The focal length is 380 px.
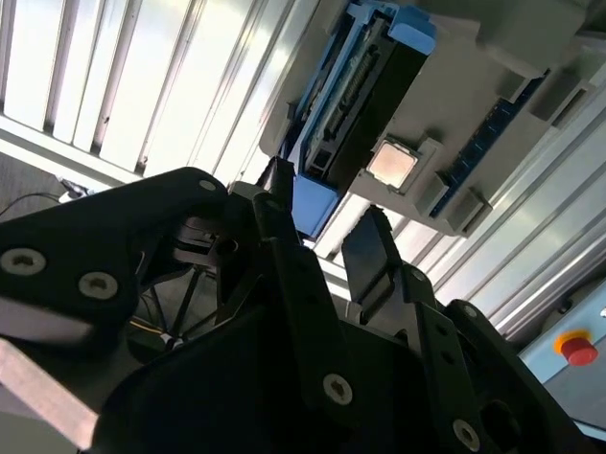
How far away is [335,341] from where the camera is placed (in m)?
0.074

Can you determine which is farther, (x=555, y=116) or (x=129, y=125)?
(x=129, y=125)

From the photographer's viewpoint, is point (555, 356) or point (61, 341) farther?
point (555, 356)

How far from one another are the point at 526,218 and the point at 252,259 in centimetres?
34.9

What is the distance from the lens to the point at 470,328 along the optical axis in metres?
0.110

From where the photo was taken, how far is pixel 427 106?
298 mm

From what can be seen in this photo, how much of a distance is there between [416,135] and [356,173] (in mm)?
164

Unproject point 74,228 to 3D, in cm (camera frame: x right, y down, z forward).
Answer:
(-4.5, 0.0, 7.3)

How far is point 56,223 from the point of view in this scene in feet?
0.237

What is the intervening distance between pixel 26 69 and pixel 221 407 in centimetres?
34.7

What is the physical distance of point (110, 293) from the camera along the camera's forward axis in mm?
65

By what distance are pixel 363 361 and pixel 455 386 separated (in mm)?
19

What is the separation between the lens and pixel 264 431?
0.198ft

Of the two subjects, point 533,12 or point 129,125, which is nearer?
point 533,12

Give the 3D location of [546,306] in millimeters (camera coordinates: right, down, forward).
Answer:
(270, 88, 421)

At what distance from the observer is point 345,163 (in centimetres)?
16.8

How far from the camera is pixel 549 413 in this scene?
0.087 meters

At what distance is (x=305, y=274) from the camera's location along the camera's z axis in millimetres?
87

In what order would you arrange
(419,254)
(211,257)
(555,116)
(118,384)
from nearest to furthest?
(118,384)
(211,257)
(555,116)
(419,254)

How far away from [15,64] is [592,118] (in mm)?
464

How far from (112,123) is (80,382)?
12.13 inches

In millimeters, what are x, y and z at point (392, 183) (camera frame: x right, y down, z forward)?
(76, -37, 322)

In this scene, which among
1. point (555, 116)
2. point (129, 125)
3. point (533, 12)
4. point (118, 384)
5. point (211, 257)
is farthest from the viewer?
point (129, 125)
